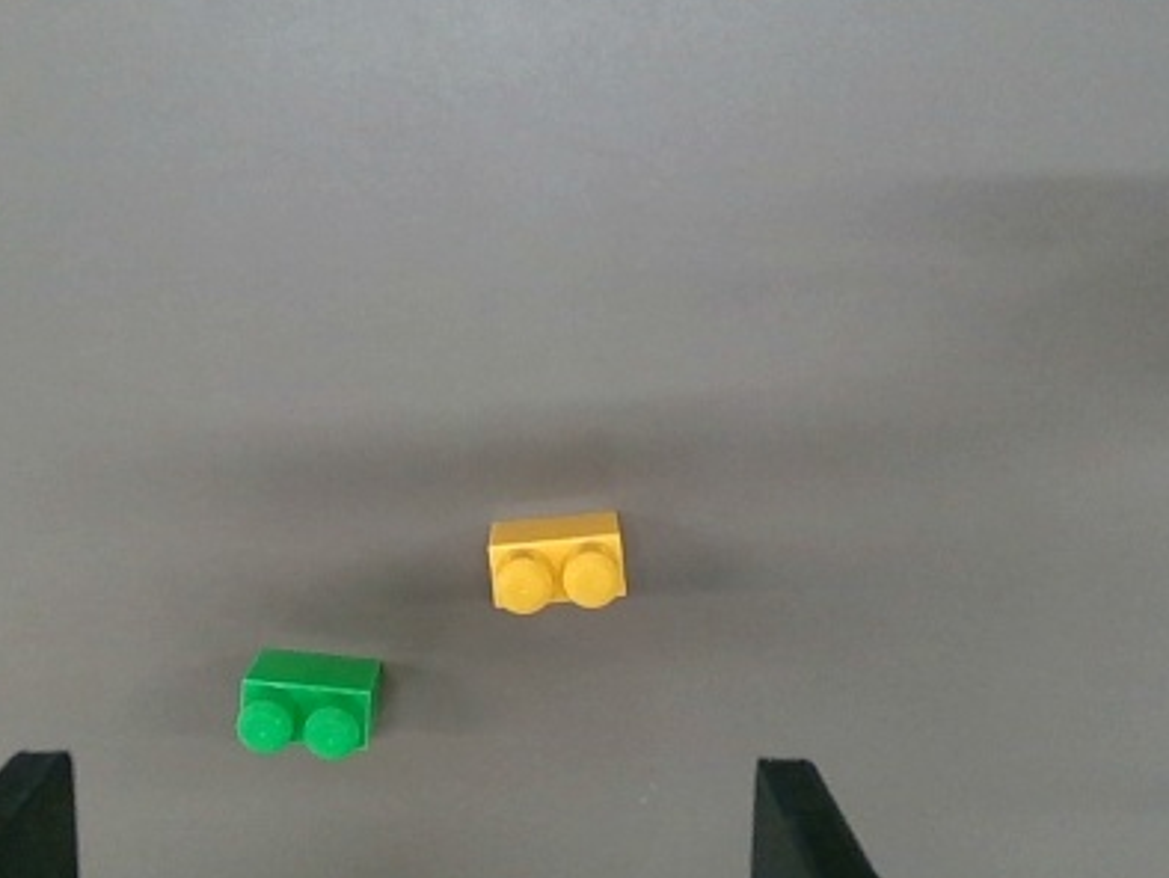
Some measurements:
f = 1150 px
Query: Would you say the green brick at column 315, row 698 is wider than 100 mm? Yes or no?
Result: no
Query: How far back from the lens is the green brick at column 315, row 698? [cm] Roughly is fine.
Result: 53
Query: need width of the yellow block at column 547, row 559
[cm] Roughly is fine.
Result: 4
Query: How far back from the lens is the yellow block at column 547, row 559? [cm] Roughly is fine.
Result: 54
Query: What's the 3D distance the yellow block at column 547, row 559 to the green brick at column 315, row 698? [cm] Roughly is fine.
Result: 13
